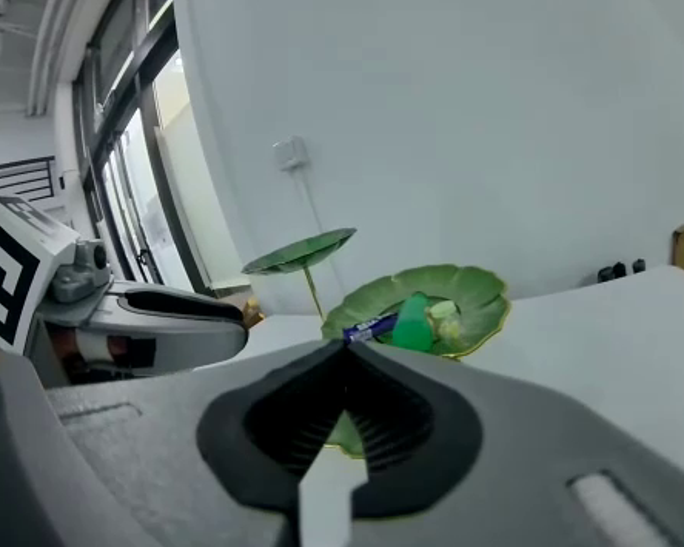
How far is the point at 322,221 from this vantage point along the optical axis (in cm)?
68.4

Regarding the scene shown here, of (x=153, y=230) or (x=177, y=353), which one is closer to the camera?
(x=177, y=353)

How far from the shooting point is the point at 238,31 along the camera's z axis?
1.613ft

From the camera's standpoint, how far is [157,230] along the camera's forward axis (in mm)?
1606

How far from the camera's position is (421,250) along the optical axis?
608mm

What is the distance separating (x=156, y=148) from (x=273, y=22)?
1.39 m

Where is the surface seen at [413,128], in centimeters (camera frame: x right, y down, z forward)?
(17.8, -34.8, 48.3)

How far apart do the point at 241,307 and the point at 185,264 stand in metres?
0.99

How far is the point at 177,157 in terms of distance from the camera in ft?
4.12

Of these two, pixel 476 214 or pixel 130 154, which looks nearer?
pixel 476 214

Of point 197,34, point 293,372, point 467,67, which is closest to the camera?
point 293,372

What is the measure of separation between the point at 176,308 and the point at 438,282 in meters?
0.30

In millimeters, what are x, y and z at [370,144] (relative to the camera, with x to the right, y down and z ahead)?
(75, -331, 537)

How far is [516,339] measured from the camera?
35.1 cm

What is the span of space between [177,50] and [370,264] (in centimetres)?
191.2

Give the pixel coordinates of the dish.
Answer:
(461, 295)

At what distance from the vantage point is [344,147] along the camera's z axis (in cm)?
56.4

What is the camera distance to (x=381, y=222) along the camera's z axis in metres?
0.62
